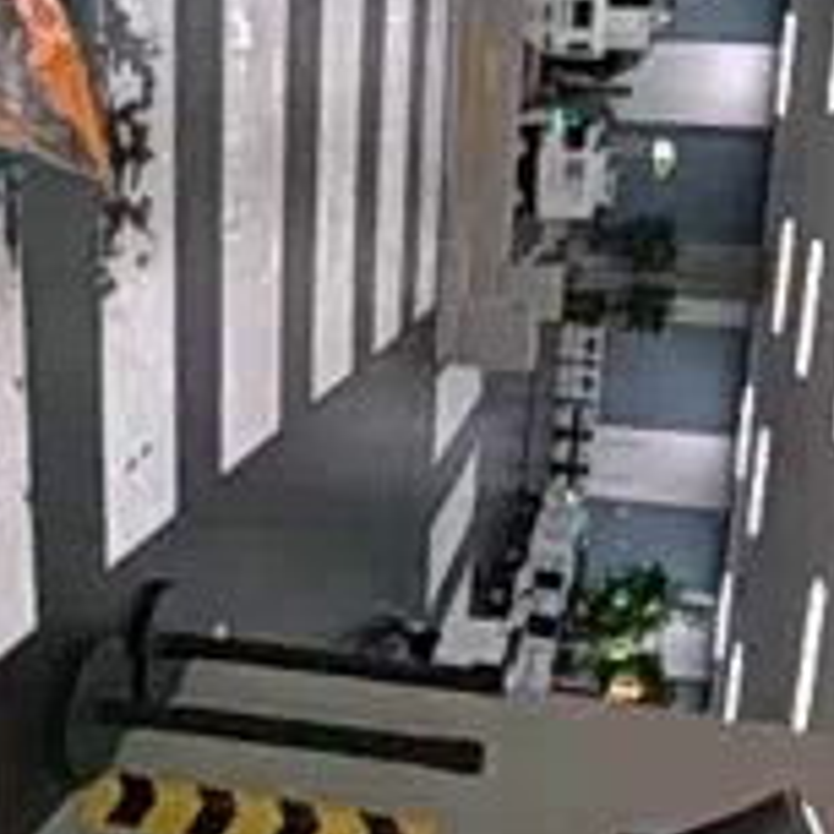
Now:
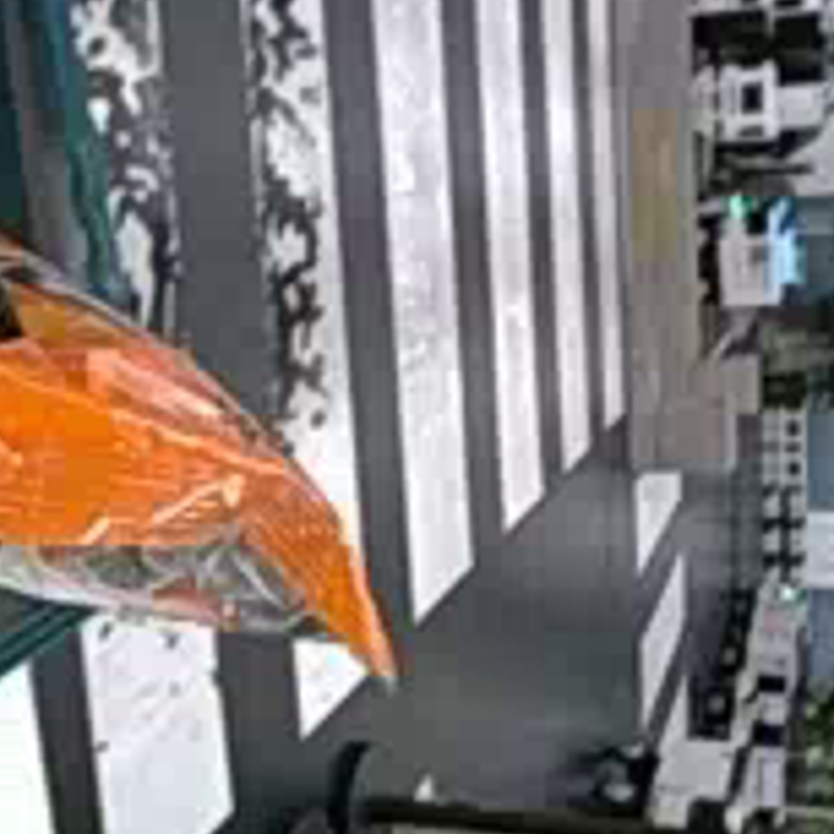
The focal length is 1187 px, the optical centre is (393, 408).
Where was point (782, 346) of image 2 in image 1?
[587, 265]
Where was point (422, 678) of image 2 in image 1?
[225, 529]
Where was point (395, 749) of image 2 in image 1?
[191, 598]
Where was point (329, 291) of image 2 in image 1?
[161, 135]
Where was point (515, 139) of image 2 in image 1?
[352, 18]
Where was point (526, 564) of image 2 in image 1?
[329, 436]
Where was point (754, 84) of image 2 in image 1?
[586, 0]
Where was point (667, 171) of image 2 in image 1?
[495, 72]
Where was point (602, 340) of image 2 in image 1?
[419, 233]
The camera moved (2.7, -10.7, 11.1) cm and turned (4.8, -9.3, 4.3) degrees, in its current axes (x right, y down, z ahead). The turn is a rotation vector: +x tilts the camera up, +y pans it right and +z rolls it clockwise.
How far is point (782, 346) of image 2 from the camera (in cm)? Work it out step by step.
Same point in image 1: (587, 265)
Lens distortion: small
With the camera's turn undone = (587, 265) rotated by (-4.8, 9.3, -4.3) degrees = (782, 340)
Shift in y = 340 - 346 = -6 px, too small to triangulate
Depth ≈ 1451.1 cm
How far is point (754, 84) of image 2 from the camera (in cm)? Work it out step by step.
Same point in image 1: (586, 0)
Lens distortion: small
With the camera's turn undone = (586, 0) rotated by (-4.8, 9.3, -4.3) degrees = (755, 75)
Shift in y = 75 - 84 = -9 px, too small to triangulate
Depth ≈ 849.6 cm
